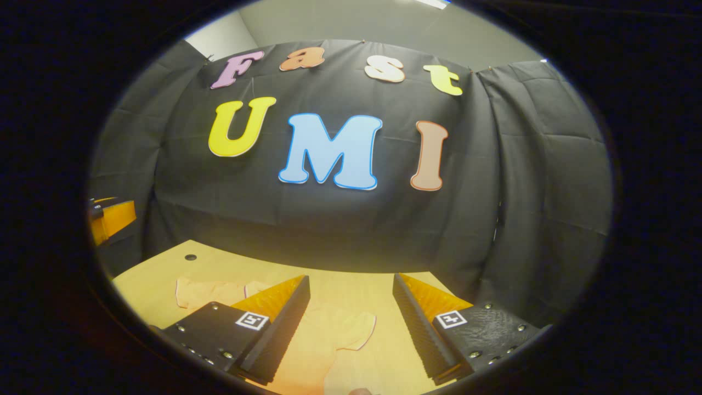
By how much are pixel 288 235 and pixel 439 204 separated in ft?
1.931

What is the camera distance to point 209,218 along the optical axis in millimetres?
544

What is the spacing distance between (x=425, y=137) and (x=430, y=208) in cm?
31.5

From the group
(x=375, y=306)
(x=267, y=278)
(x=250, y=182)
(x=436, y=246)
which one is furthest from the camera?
(x=436, y=246)

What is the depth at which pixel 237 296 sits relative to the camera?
323mm

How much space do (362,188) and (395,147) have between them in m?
0.218

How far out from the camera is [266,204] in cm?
57.6

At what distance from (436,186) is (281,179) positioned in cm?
57.8

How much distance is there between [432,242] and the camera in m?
0.643

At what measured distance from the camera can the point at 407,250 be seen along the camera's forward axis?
63.7 cm

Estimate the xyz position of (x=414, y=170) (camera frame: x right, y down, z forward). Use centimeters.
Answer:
(23.3, -13.1, 61.5)

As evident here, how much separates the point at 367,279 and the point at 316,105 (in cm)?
77.1

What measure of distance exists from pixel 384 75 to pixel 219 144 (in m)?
0.813

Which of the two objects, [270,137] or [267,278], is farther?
[270,137]

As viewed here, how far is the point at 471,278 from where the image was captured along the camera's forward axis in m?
0.572

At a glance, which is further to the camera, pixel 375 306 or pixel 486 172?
pixel 486 172

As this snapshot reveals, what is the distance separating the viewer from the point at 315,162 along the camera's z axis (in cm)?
58.9

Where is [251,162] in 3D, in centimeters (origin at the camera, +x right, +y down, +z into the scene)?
(-38.0, -16.9, 57.0)

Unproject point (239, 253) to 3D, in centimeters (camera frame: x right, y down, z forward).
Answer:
(-44.6, 23.1, 56.7)

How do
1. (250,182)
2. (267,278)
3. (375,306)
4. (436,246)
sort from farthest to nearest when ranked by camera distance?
(436,246) → (250,182) → (267,278) → (375,306)

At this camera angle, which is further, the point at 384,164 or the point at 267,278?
the point at 384,164

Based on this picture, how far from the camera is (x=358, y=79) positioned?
1.955ft

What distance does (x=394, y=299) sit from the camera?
0.442m
